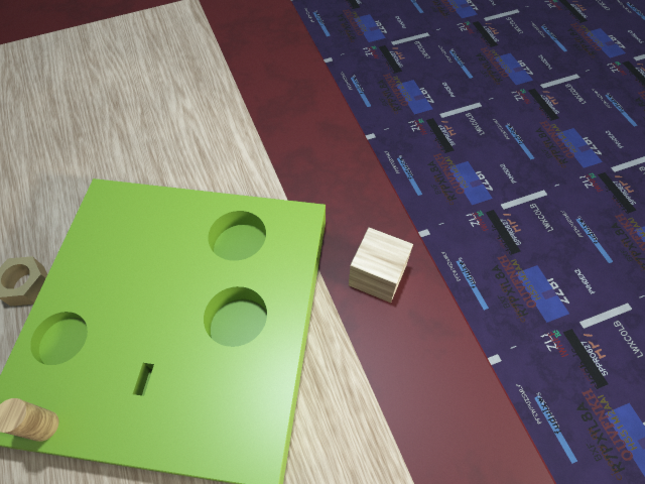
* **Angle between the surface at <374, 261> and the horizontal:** 0°
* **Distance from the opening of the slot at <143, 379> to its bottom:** 1.5 centimetres
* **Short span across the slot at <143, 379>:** 0.8 centimetres
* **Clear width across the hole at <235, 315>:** 4.4 centimetres
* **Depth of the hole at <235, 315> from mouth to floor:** 2.3 centimetres
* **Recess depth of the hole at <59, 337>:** 1.1 centimetres
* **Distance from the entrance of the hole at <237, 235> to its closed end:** 2.0 centimetres
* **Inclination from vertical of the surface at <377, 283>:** 0°
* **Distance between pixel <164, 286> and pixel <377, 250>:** 15.4 centimetres
